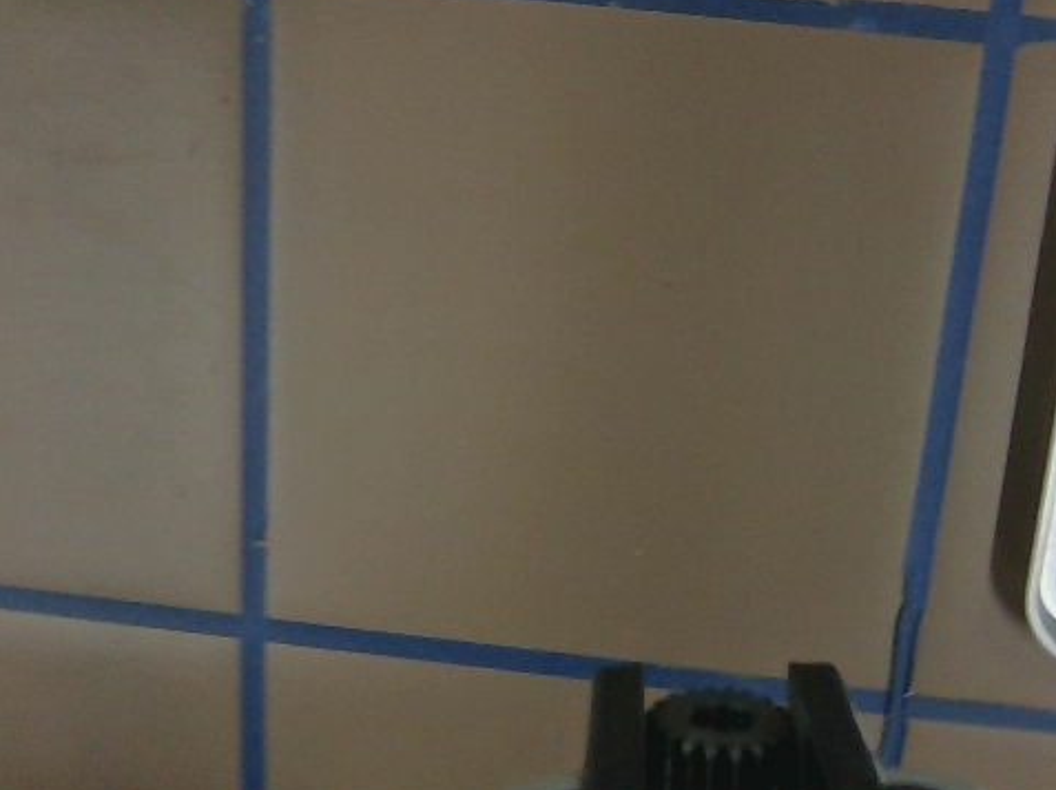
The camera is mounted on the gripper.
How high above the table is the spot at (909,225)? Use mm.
0
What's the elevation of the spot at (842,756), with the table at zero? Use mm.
238
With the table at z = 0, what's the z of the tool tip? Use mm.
204
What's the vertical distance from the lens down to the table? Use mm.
348
